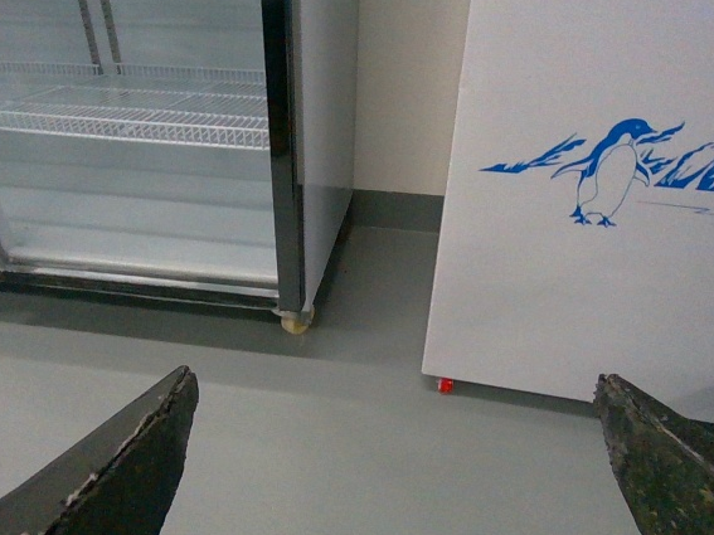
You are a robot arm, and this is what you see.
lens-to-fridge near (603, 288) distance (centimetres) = 62.0
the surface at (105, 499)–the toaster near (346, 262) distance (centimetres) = can't see any toaster
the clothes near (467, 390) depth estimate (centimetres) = no clothes in view
